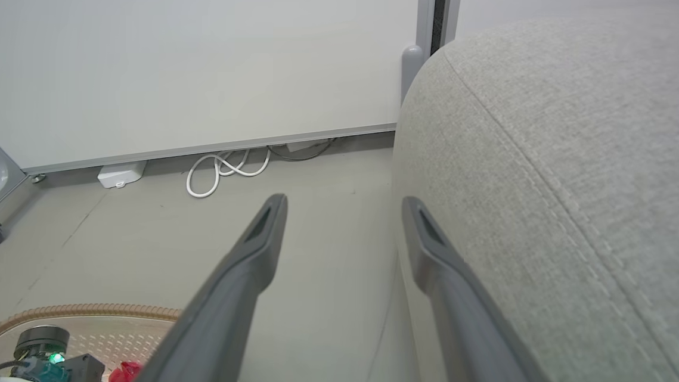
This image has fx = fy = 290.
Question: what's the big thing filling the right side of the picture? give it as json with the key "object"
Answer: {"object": "rounded light grey fabric upholstered furniture"}

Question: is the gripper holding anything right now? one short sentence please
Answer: no, its jaws are open with nothing between them.

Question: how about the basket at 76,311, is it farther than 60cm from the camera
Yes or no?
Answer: no

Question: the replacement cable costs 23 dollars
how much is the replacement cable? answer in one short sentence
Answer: the replacement cable costs 23 dollars.

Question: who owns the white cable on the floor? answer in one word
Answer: unknown

